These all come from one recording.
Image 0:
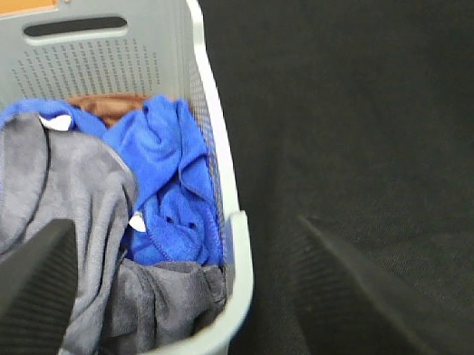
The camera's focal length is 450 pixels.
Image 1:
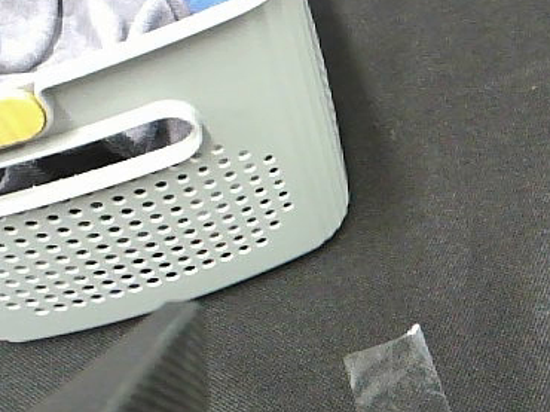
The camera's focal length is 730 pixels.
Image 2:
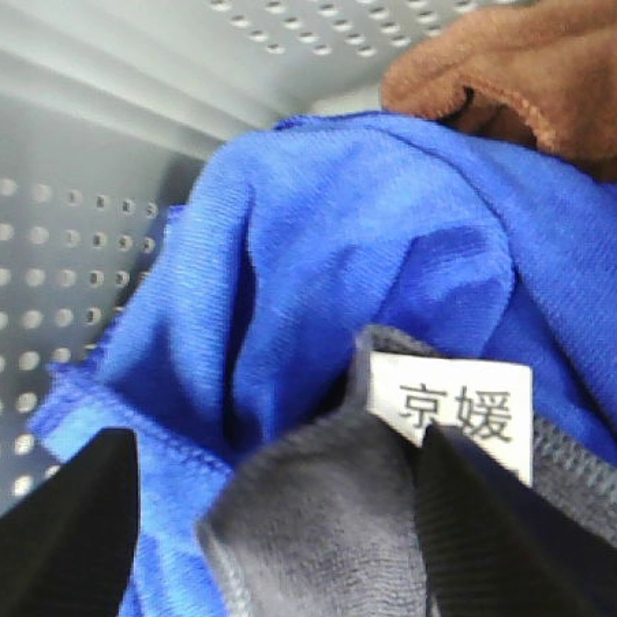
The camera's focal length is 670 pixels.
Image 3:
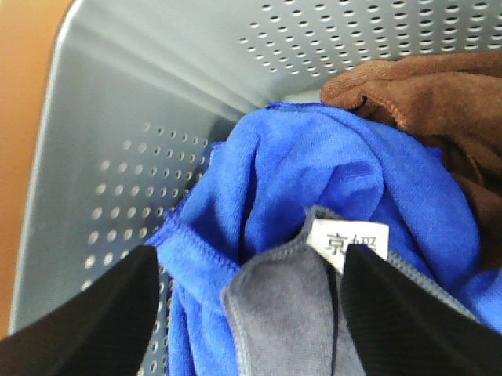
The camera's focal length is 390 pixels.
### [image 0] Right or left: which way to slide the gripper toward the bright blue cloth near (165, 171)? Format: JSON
{"result": "left"}

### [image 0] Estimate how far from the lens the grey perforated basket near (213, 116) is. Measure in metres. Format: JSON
{"result_m": 0.364}

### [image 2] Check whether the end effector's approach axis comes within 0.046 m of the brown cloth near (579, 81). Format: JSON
{"result": false}

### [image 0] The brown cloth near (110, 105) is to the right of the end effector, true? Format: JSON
{"result": false}

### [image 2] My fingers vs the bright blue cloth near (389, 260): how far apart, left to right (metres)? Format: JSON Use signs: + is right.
{"right_m": 0.027}

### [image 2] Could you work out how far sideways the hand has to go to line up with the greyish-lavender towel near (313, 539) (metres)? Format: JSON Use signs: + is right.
{"right_m": 0.008}

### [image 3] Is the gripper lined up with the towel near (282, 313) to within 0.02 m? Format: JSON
{"result": false}

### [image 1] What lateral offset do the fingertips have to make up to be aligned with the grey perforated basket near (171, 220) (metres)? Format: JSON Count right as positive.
{"right_m": -0.100}

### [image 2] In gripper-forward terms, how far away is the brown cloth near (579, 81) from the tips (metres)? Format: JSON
{"result_m": 0.074}

